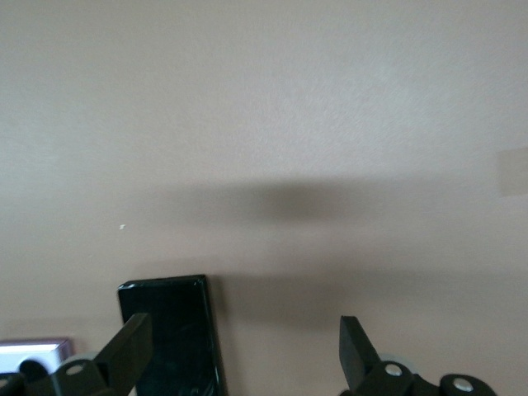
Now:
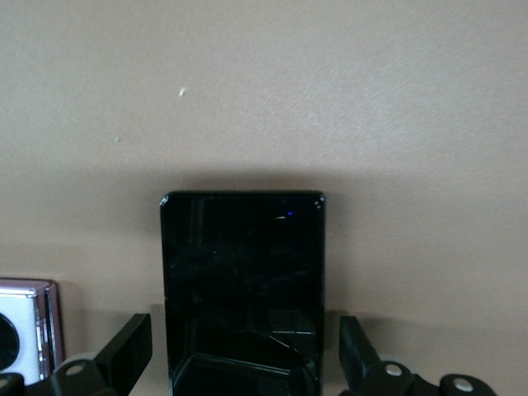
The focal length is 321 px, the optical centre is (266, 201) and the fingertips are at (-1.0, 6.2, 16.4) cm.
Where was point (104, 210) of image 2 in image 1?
[90, 297]
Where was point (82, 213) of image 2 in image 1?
[79, 299]
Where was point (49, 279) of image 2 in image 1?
[66, 337]
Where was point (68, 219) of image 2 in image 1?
[72, 303]
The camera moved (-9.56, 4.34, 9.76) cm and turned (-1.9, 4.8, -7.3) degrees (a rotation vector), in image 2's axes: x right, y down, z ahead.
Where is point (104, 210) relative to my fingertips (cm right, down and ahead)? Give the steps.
In image 1: (90, 297)
Lens distortion: small
With the camera's turn undone = (90, 297) rotated by (1.9, -4.8, 7.3) degrees = (44, 264)
Parallax in x = 44 - 104 = -60 px
Pixels from centre = 44 - 266 = -222 px
Depth = (focal length * move right - pixels from centre * move ahead) / parallax = (321 * (-9.56) - (-222) * 9.76) / (-60) = (-3068.76 - (-2166.72)) / (-60) = -902.04 / (-60) = 15.0 cm
Right of the camera = (x - centre x) * depth / focal length = (104 - 266) * 15.0 / 321 = -7.6 cm
Down from the camera = (y - centre y) * depth / focal length = (210 - 201) * 15.0 / 321 = 0.4 cm
From the fingertips = (right, down, depth) - fingertips = (-7.6, 0.4, 15.0) - (-1.0, 6.2, 16.4) = (-6.6, -5.8, -1.4) cm
If I closed now, would that point be between the fingertips? no
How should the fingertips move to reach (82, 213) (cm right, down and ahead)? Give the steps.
In image 1: (79, 299)
Lens distortion: small
With the camera's turn undone = (79, 299) rotated by (1.9, -4.8, 7.3) degrees = (32, 265)
Parallax in y = 265 - 213 = 52 px
Pixels from centre = 265 - 201 = 64 px
Depth = (focal length * move down - pixels from centre * move ahead) / parallax = (321 * 4.34 - 64 * 9.76) / 52 = (1393.14 - 624.64) / 52 = 768.5 / 52 = 14.8 cm
Right of the camera = (x - centre x) * depth / focal length = (82 - 266) * 14.8 / 321 = -8.5 cm
Down from the camera = (y - centre y) * depth / focal length = (213 - 201) * 14.8 / 321 = 0.6 cm
From the fingertips = (right, down, depth) - fingertips = (-8.5, 0.6, 14.8) - (-1.0, 6.2, 16.4) = (-7.5, -5.6, -1.6) cm
If I closed now, would that point be between the fingertips? no
